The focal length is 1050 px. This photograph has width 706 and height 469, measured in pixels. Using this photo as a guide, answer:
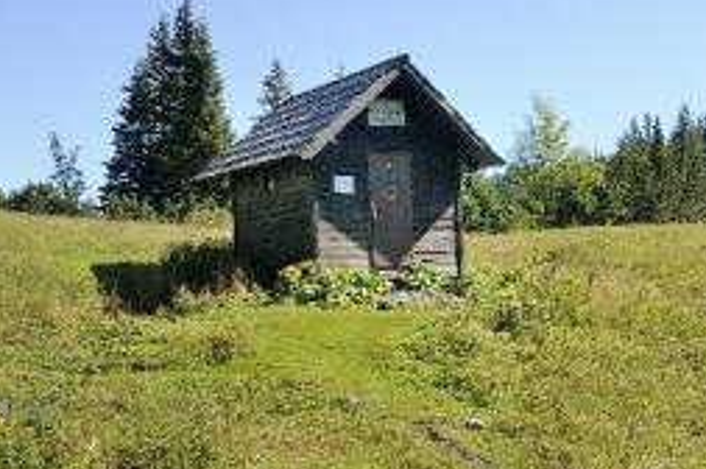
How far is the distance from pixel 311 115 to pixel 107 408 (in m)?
14.3

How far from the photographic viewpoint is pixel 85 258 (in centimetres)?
3202

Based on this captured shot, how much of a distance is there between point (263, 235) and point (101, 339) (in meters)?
8.36

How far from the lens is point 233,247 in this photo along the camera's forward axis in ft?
105

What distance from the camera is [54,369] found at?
20.5 m

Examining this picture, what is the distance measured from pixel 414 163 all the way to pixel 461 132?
1.55m

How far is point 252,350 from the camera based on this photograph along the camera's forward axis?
20696 millimetres

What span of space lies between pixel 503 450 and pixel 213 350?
21.7 ft

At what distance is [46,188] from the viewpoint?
204 ft

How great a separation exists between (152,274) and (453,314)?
9901 mm

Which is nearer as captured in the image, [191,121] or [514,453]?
[514,453]

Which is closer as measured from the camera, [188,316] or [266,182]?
[188,316]

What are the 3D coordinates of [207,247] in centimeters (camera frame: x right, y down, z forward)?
(-424, 34, 3158)

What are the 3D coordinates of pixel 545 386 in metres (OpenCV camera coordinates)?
(3.55, 2.78, 19.09)

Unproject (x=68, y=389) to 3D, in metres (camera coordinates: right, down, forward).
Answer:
(-4.78, 2.60, 18.40)

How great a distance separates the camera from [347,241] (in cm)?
2729

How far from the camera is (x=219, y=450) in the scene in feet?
49.0

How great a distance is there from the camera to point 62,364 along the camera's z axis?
2073cm

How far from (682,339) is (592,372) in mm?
4090

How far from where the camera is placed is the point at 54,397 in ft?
57.7

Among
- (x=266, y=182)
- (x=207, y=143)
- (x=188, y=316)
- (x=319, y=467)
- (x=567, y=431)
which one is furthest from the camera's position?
(x=207, y=143)

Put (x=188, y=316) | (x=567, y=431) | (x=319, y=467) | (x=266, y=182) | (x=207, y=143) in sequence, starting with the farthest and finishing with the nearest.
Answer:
(x=207, y=143) → (x=266, y=182) → (x=188, y=316) → (x=567, y=431) → (x=319, y=467)
